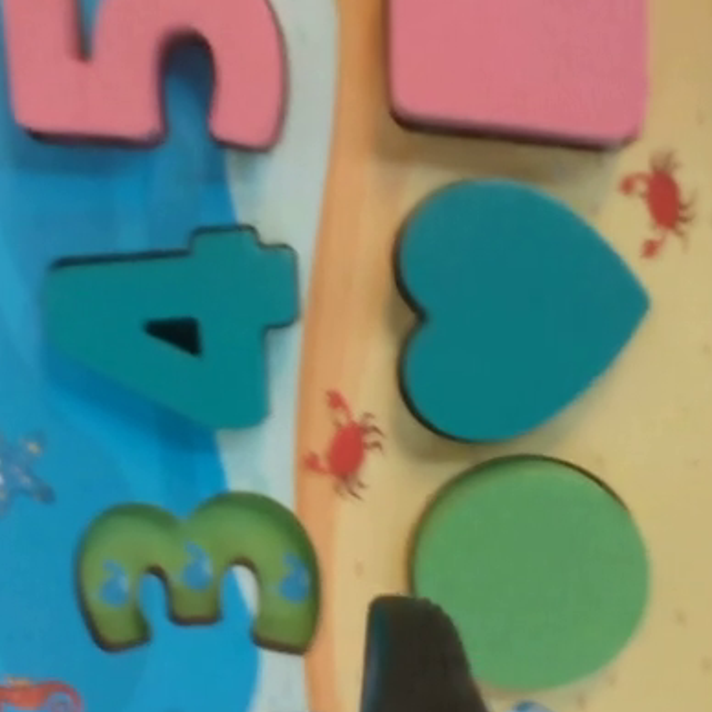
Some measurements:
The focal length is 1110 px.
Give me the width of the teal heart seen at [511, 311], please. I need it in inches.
~1.4 inches

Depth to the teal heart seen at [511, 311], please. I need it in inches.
~6.3 inches

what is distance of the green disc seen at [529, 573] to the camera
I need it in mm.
~169 millimeters

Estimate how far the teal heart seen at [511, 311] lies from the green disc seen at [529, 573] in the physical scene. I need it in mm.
~40 millimeters

